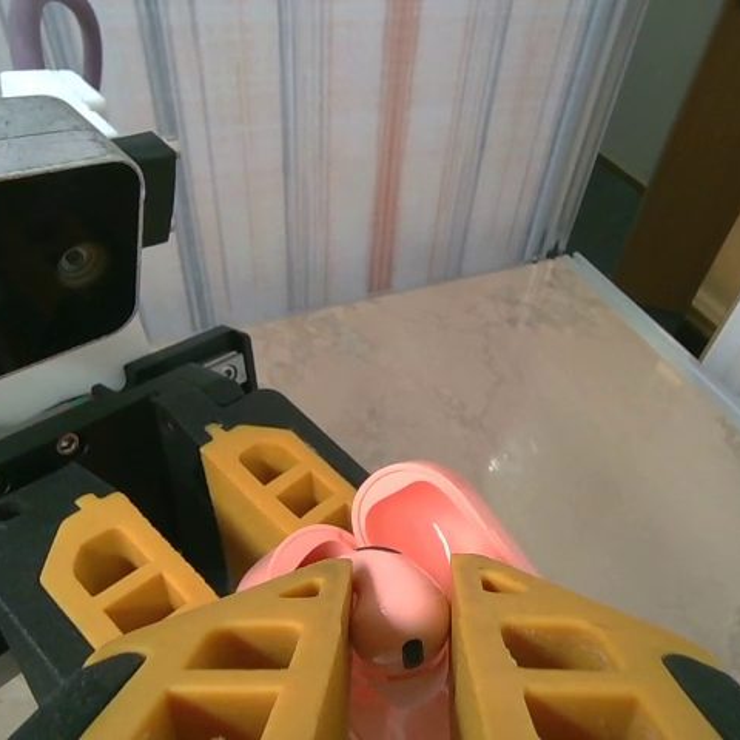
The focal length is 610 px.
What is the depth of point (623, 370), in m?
0.659
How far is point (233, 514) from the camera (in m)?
0.126
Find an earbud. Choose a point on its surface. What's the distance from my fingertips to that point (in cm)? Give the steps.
Where the fingertips would meet: pixel (403, 585), depth ≈ 9.4 cm
Earbud: pixel (400, 612), depth ≈ 8.2 cm
Forward = object depth - fingertip depth = 8.2 - 9.4 = -1.2 cm
Right of the fingertips ≈ -0.1 cm
Down from the fingertips ≈ 0.0 cm
Distance = √(forward² + right² + down²) = √((-1.2)² + (-0.1)² + 0.0²) = 1.2 cm
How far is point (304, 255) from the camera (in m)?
0.707
